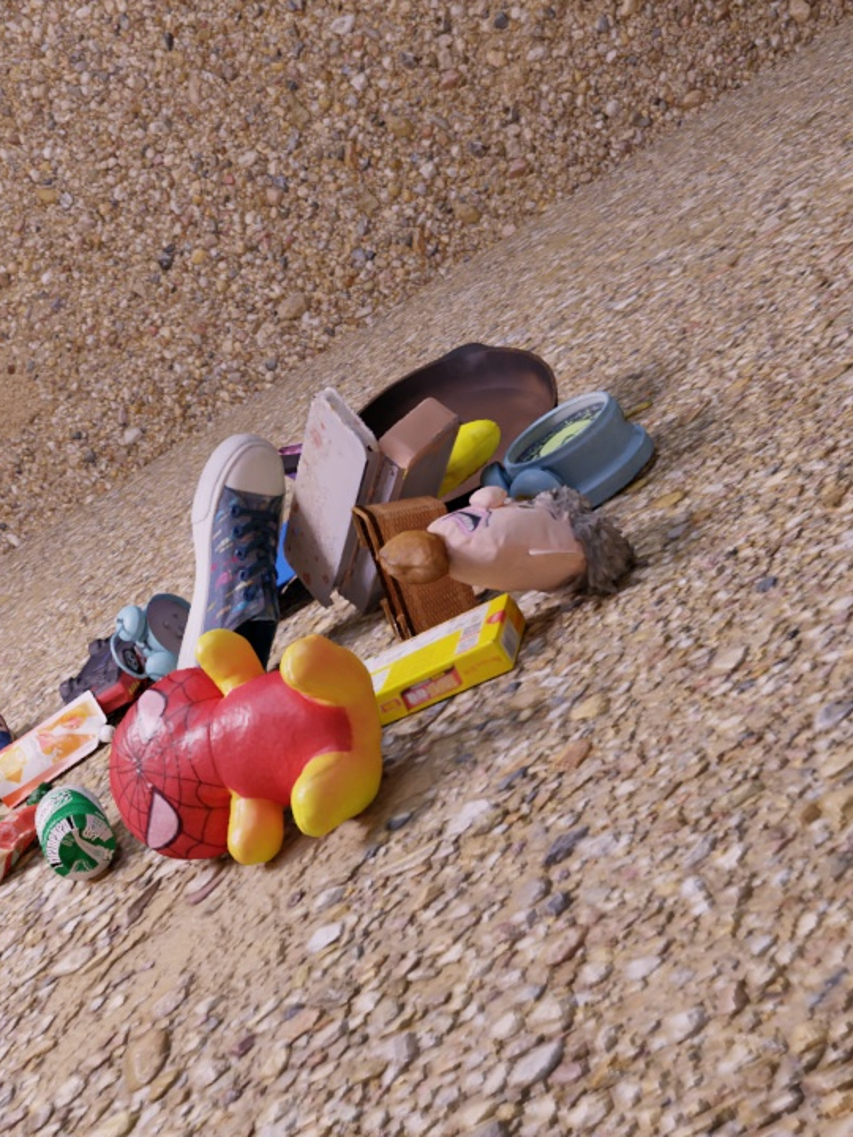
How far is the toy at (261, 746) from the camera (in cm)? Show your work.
Edges: (110, 750), (382, 750)
Physical size ≈ 17.4 cm
Apparent size = 382 - 110 = 272 px
Focal length ≈ 1450 px
Distance = focal length · physical size / apparent size = 1450 · 17.4 / 272 = 92.8 cm
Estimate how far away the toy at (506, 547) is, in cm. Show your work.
Edges: (382, 547), (634, 556)
Physical size ≈ 17.2 cm
Apparent size = √((634 - 382)² + (556 - 547)²) = 252 px
Distance = focal length · physical size / apparent size = 1450 · 17.2 / 252 = 99.0 cm
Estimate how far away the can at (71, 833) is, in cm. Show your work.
Edges: (76, 785), (76, 880)
Physical size ≈ 7.0 cm
Apparent size = 880 - 785 = 95 px
Distance = focal length · physical size / apparent size = 1450 · 7.0 / 95 = 106.8 cm
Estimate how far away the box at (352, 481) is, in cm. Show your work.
Edges: (421, 400), (370, 606)
Physical size ≈ 17.2 cm
Apparent size = √((421 - 370)² + (606 - 400)²) = 212 px
Distance = focal length · physical size / apparent size = 1450 · 17.2 / 212 = 117.6 cm
